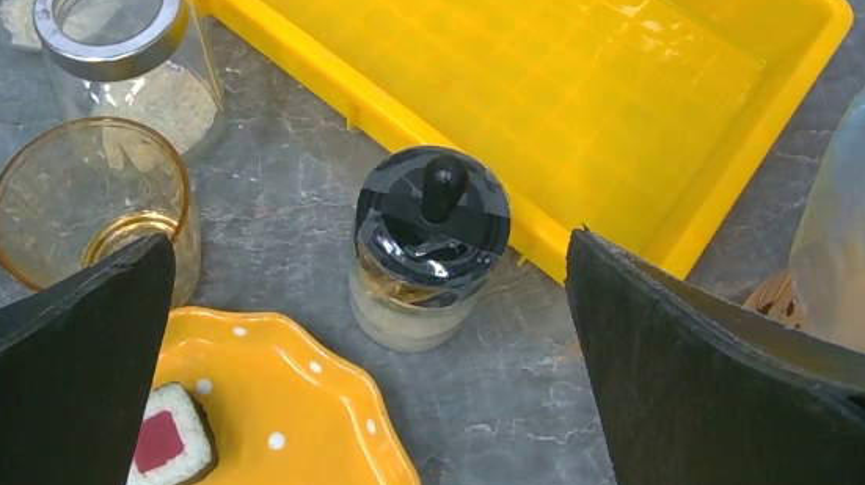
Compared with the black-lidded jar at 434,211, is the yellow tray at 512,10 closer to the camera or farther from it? farther
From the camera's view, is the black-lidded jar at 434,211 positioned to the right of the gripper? yes
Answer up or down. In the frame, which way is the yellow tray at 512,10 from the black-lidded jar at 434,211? up
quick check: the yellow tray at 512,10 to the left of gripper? no
